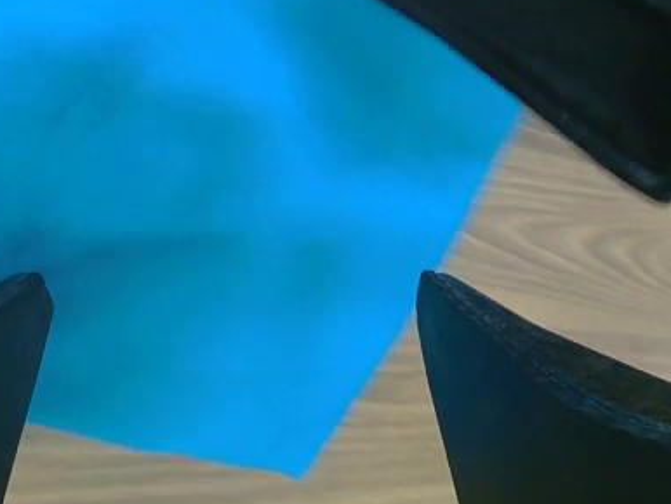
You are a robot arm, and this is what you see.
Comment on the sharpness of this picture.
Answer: The picture is rather soft and blurry, with little fine detail visible on the surface below.
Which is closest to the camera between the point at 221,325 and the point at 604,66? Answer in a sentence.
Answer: Depth-wise, of the point at 221,325 and the point at 604,66, the nearer is the point at 604,66.
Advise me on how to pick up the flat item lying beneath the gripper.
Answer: Pinch it gently near a corner or edge and lift slowly so it doesn't slip or bunch up.
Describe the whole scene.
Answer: A bright blue, flat sheet that looks like cloth lies on a surface with a wood-grain pattern. Dark, smooth gripper parts reach in from the left, the lower right and the upper right.
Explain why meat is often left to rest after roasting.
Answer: Resting lets the juices settle back through the meat, so less runs out when it is carved.
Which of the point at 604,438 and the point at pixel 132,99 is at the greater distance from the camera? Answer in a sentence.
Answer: Comparing the point at 604,438 with the point at pixel 132,99, the object at greater depth is the point at pixel 132,99.
